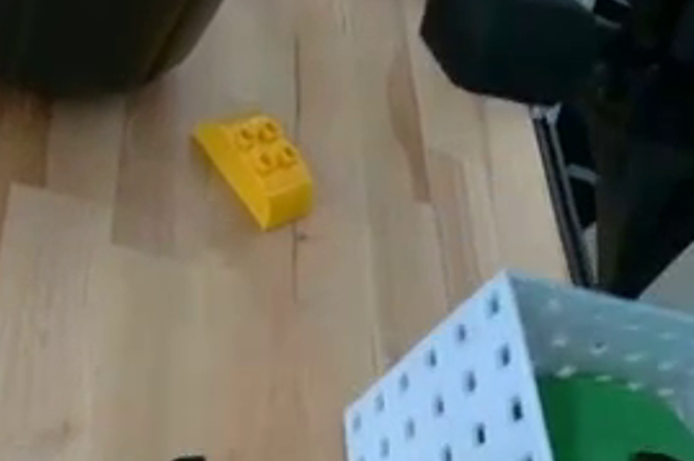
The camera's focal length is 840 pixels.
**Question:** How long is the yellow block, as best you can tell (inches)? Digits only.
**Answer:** 2.3

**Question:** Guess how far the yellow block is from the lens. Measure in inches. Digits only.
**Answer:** 15.7

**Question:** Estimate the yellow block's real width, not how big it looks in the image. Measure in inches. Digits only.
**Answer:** 1.6

